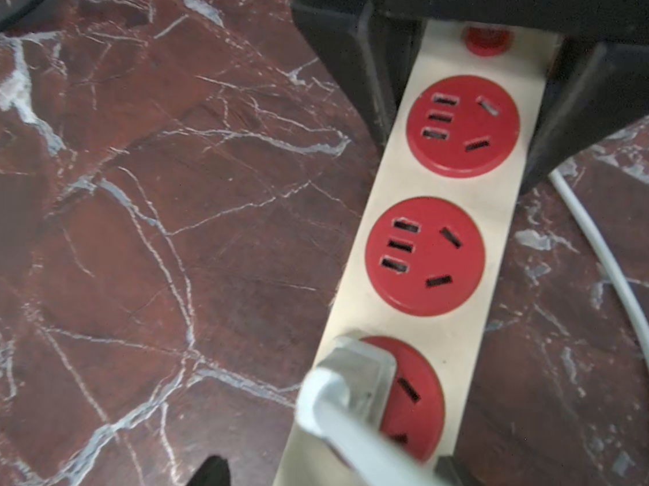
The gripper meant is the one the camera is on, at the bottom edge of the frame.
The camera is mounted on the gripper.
need to line up on the strip, how much each way
Measure in millimeters.
=> 37mm right and 50mm up.
Give the horizontal offset in the image from the fingertips to the button. Measure in millimeters.
=> 54mm right.
If the gripper moves 78mm in the direction it points, is it still short of the strip, or not? (Y/N)
=> N.
